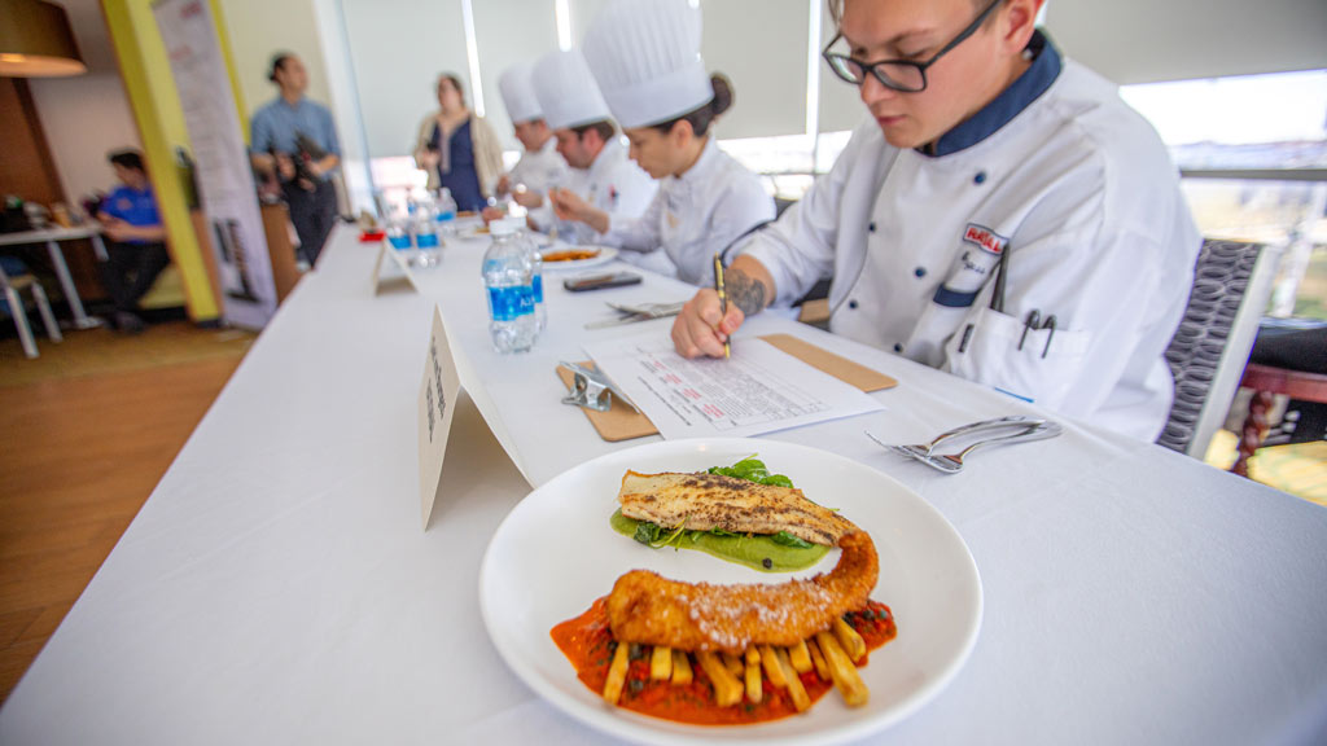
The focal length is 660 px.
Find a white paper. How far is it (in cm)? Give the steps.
Pixel: (726, 389)
Endpoints: (591, 358), (883, 408)
Size in the image = √((883 − 591)² + (408 − 358)²) = 296 px
True size ≈ 29.0 cm
Depth = focal length × true size / size in the image = 660 × 29.0 / 296 = 64.7 cm
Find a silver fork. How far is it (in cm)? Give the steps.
Pixel: (960, 431)
Endpoints: (881, 446), (1043, 420)
Size in the image = √((1043 − 881)² + (446 − 420)²) = 164 px
True size ≈ 13.6 cm
Depth = focal length × true size / size in the image = 660 × 13.6 / 164 = 54.7 cm
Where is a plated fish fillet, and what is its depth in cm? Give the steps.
Pixel: (740, 604)
Endpoints: (611, 623), (874, 586)
Size in the image = √((874 − 611)² + (623 − 586)²) = 266 px
True size ≈ 13.9 cm
Depth = focal length × true size / size in the image = 660 × 13.9 / 266 = 34.5 cm
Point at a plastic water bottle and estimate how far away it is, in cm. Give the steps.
Pixel: (508, 289)
Endpoints: (502, 220), (515, 351)
Size in the image = √((515 − 502)² + (351 − 220)²) = 132 px
True size ≈ 15.6 cm
Depth = focal length × true size / size in the image = 660 × 15.6 / 132 = 78.0 cm
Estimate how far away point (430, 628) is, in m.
0.385
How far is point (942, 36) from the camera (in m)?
0.684
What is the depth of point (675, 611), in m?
0.343
